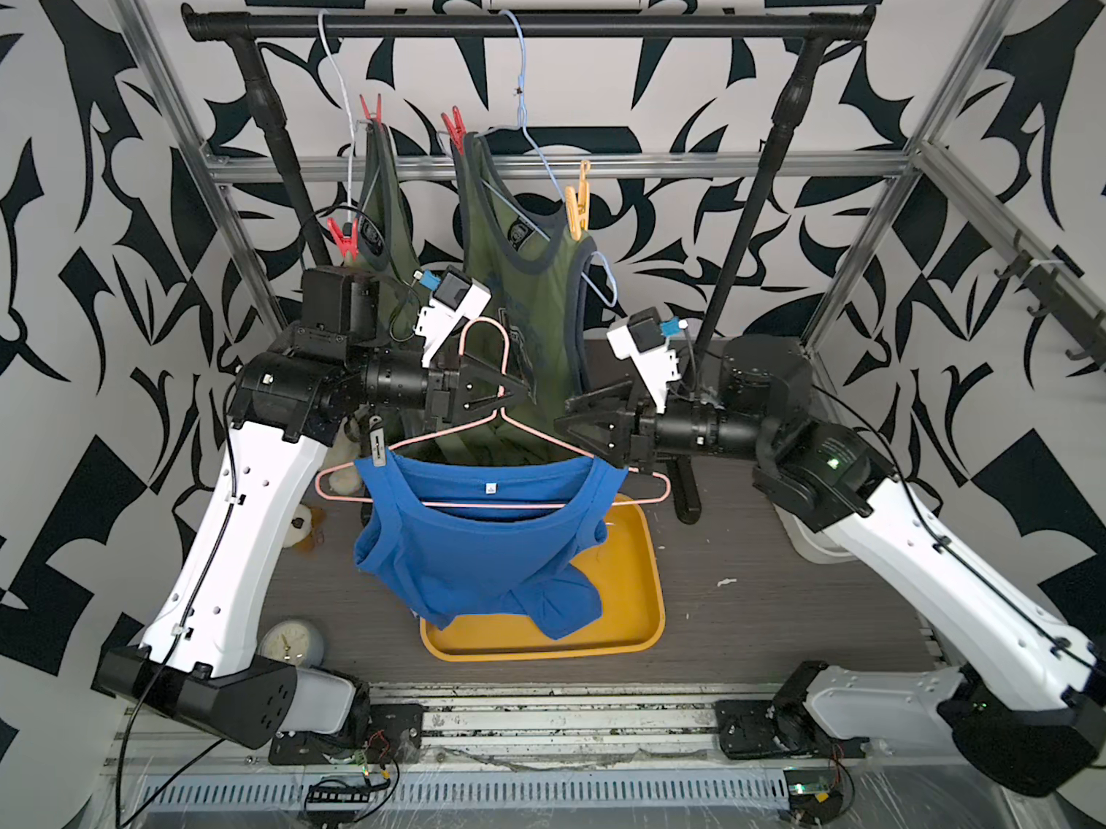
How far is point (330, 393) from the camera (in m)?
0.44
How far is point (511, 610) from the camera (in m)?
0.85
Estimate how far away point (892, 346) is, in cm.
101.6
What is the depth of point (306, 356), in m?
0.49
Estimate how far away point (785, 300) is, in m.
1.18
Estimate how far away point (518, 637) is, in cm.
84.8
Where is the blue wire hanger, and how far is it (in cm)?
(599, 274), 115.8 cm
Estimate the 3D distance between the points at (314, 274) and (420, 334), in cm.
10.8
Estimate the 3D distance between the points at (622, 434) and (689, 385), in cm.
49.6
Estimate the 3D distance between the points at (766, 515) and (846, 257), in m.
0.55
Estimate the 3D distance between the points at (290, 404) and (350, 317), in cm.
10.1
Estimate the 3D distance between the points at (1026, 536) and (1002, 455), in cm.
11.2
